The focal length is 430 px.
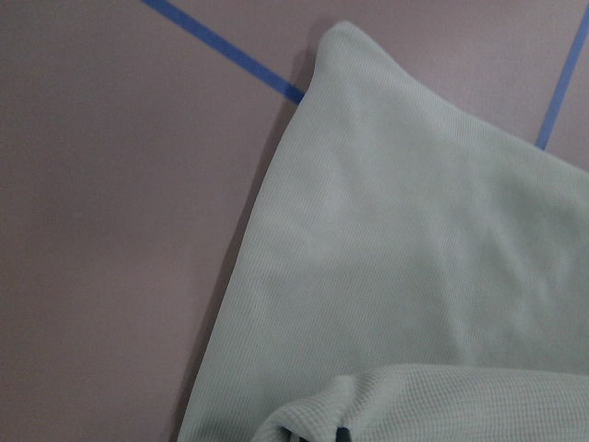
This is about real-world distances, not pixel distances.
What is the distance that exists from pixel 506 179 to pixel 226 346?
230mm

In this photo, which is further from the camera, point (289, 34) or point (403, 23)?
point (403, 23)

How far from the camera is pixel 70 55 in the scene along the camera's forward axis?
24.8 centimetres

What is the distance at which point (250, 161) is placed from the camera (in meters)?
0.27

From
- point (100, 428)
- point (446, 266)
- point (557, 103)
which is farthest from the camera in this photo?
point (557, 103)

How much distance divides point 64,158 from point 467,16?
30.7cm

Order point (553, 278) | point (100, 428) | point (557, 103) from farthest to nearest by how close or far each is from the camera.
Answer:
1. point (557, 103)
2. point (553, 278)
3. point (100, 428)

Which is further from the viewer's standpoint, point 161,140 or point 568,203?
point 568,203

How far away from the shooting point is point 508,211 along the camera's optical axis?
0.31 meters

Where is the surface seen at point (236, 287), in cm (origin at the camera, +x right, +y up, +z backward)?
(-3.5, -3.8, -25.2)

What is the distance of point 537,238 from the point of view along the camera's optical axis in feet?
1.02

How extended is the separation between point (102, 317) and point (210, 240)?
73 millimetres

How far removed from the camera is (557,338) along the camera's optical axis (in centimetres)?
30.8

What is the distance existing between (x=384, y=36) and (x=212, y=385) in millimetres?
261

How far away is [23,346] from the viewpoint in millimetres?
227

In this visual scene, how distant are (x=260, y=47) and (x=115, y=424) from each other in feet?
0.80

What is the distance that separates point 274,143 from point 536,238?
0.661 feet

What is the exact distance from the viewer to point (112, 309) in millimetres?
241

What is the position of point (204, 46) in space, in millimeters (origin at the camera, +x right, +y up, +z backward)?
(-57, 113, -273)

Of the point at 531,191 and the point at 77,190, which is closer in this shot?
the point at 77,190

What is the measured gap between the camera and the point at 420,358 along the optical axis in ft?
0.90

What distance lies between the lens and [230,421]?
9.44 inches

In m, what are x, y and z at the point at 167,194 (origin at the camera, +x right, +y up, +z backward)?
(-0.076, 0.017, -0.254)
